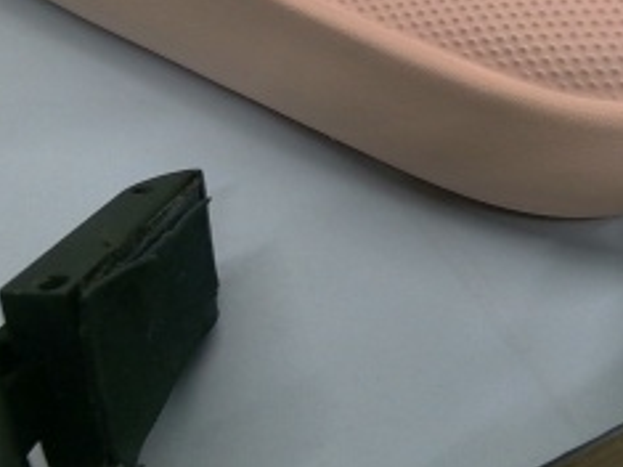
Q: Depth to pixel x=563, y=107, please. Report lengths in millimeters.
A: About 88 mm
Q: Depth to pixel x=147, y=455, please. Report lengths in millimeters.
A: About 92 mm
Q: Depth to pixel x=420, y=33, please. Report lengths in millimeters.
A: About 97 mm
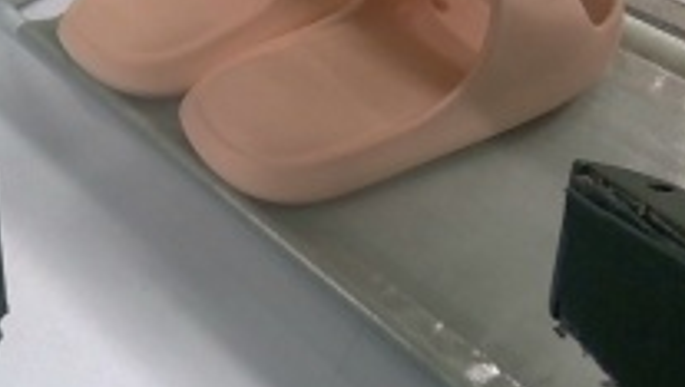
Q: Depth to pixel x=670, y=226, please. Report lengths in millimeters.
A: About 85 mm
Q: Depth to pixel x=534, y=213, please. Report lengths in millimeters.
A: About 342 mm
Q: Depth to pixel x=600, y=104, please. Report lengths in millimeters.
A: About 397 mm
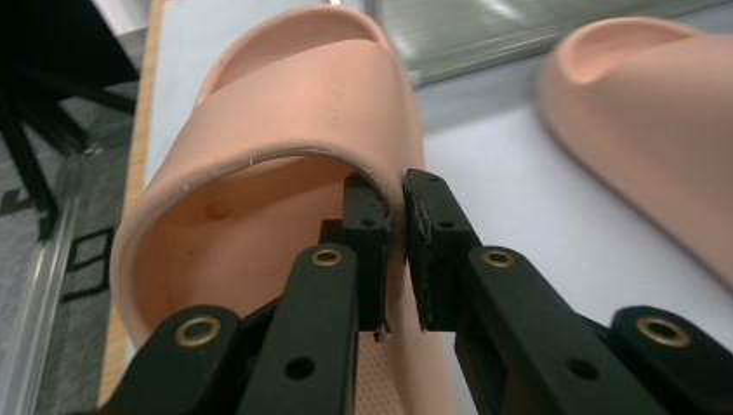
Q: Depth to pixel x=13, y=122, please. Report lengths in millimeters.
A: About 1020 mm
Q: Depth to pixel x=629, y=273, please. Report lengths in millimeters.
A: About 172 mm
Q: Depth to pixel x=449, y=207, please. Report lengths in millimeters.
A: About 90 mm
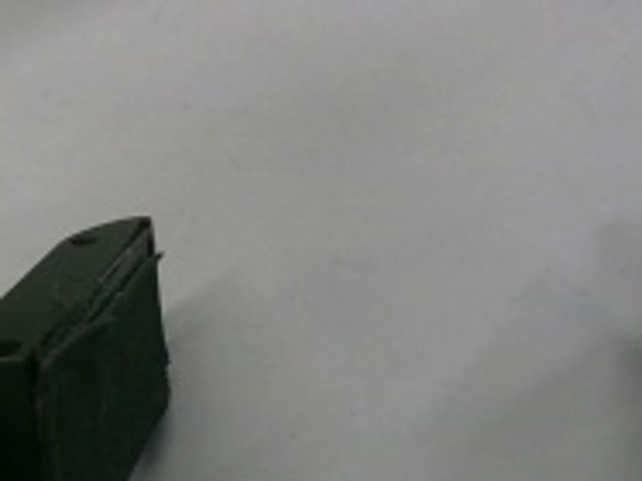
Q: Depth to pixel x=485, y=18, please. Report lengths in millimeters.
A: About 138 mm
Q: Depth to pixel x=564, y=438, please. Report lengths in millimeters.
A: About 99 mm
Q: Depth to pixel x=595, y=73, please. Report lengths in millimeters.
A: About 131 mm
